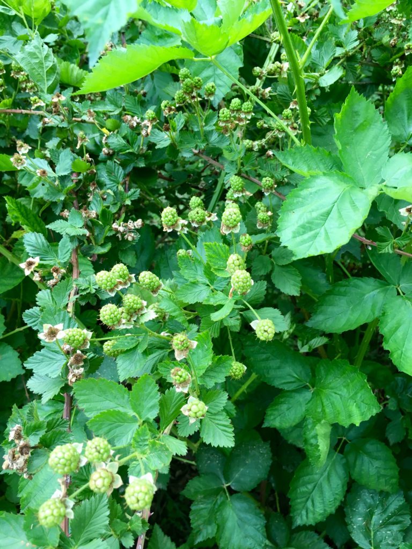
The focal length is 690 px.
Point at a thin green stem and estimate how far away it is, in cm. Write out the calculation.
Position in the image: (257, 99)
Edge pixels: (210, 58), (299, 141)
Apparent span = √((299 − 210)² + (141 − 58)²) = 122 px
Physical span ≈ 7.6 cm
Distance = focal length × physical span / apparent span = 690 × 7.6 / 122 = 43.0 cm
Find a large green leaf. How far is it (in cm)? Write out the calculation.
Position in the image: (130, 66)
Edge pixels: (78, 92), (186, 48)
Apparent span = √((186 − 78)² + (92 − 48)²) = 117 px
Physical span ≈ 6.3 cm
Distance = focal length × physical span / apparent span = 690 × 6.3 / 117 = 37.2 cm
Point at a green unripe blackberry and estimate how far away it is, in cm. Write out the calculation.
Position in the image: (139, 494)
Edge pixels: (132, 509), (147, 480)
Apparent span = √((147 − 132)² + (509 − 480)²) = 33 px
Physical span ≈ 1.5 cm
Distance = focal length × physical span / apparent span = 690 × 1.5 / 33 = 31.4 cm
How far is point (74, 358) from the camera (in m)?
0.399
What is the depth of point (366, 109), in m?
0.407
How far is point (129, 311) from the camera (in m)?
0.376
